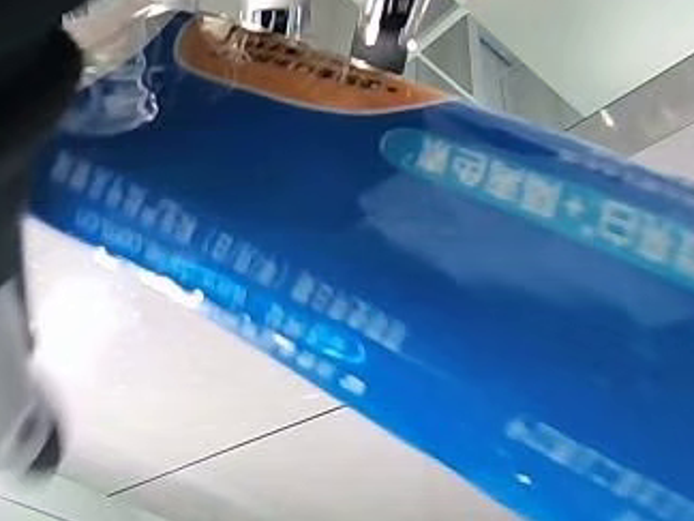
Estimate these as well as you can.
* **distant one of pixel <22, 294>, pixel <230, 166>:** pixel <230, 166>
* **pixel <637, 271> or pixel <112, 11> in front:** pixel <637, 271>
* **deeper of pixel <658, 318> and pixel <350, 73>:** pixel <350, 73>
* **pixel <686, 517> depth:** 8 cm
